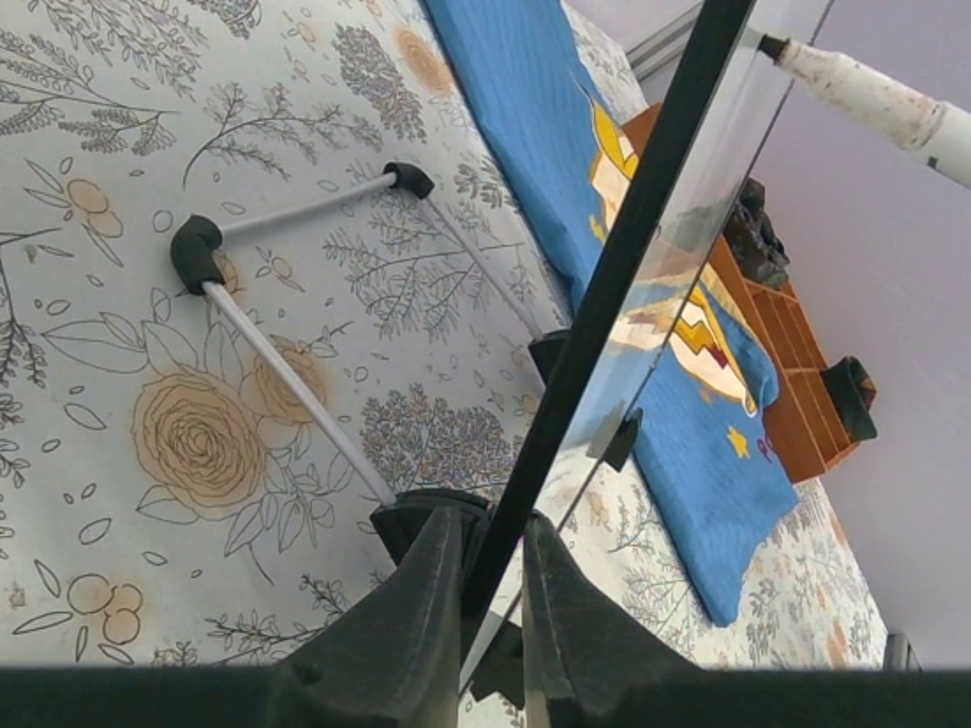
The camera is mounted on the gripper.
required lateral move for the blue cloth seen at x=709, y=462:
Right
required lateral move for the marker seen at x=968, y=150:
Right
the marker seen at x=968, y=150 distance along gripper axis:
39 millimeters
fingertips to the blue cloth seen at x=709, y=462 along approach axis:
216 millimeters
